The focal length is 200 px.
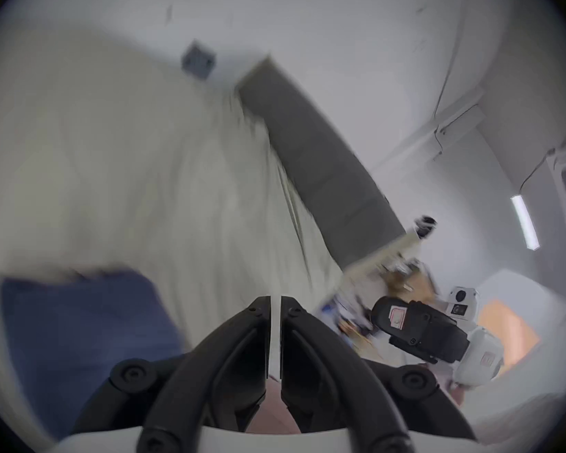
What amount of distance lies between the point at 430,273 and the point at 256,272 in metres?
4.957

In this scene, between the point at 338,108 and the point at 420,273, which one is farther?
the point at 420,273

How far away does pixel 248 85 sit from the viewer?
2.934ft

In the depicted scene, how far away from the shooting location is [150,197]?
0.297 metres

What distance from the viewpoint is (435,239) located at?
3.703 meters

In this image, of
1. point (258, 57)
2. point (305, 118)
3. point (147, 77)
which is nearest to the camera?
point (147, 77)

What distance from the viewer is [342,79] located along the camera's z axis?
1.342 metres

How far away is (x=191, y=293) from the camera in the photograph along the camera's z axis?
285 millimetres

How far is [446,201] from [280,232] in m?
4.975

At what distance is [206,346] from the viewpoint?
6.2 cm

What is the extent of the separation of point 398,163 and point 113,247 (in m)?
5.261

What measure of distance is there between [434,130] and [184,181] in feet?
16.239

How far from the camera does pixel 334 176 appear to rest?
2.306ft

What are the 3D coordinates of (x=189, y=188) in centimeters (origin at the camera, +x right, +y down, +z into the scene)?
(-20.6, -8.3, 39.0)

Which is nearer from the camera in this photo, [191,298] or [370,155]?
[191,298]

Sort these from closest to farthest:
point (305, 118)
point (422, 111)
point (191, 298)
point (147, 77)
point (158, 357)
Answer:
point (158, 357), point (191, 298), point (147, 77), point (305, 118), point (422, 111)

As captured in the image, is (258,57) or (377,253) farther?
(258,57)

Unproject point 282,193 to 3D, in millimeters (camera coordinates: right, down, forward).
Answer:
(-1, -122, 715)

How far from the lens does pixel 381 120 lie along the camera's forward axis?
2336 mm

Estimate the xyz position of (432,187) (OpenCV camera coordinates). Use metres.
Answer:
(3.620, -0.888, 3.764)

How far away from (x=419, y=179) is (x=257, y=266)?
16.453 ft

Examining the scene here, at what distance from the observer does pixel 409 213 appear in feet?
13.396

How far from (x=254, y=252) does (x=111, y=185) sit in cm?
34.0
